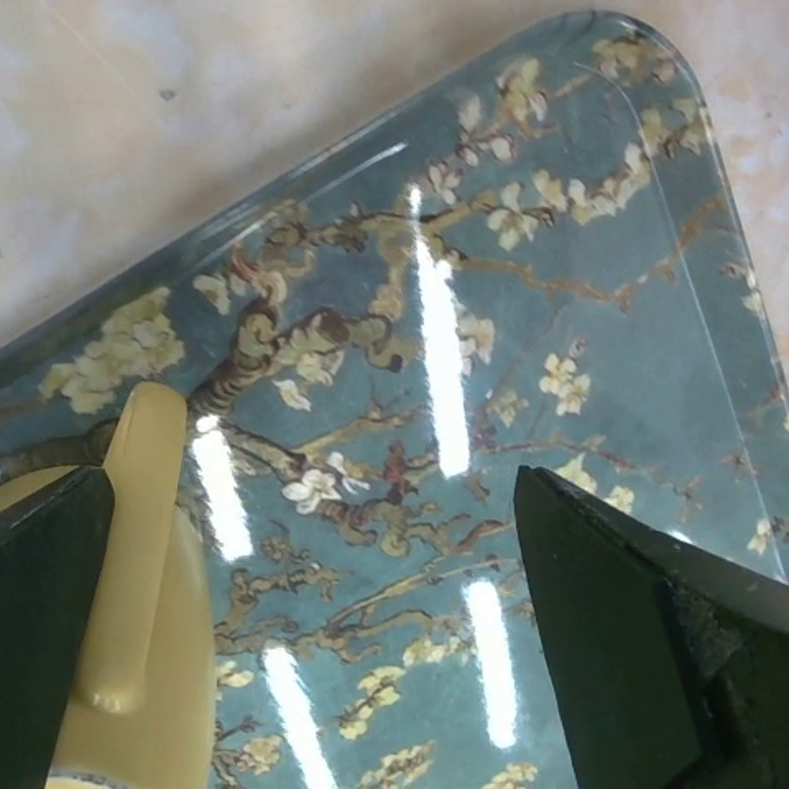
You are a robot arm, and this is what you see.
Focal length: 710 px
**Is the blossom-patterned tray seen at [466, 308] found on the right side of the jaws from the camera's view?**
Yes.

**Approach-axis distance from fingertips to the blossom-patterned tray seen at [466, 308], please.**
0.086 m.

